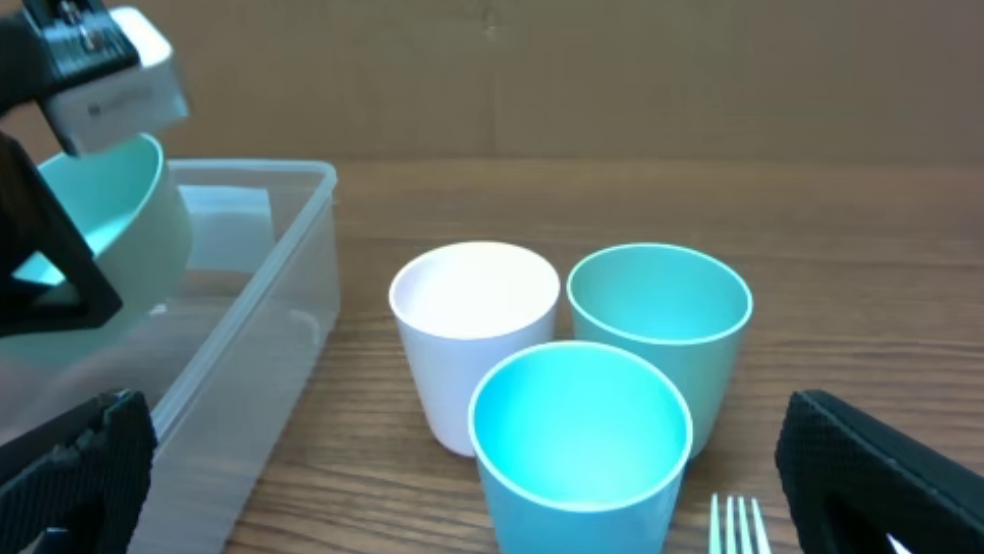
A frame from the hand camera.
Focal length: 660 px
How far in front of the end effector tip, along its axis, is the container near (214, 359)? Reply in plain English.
Along the gripper's pointing direction, the container near (214, 359) lies ahead of the fingertips by 13.6 cm.
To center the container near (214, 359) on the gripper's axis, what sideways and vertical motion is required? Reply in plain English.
The alignment correction needed for the container near (214, 359) in the tool frame is 9.6 cm to the left and 9.9 cm down.
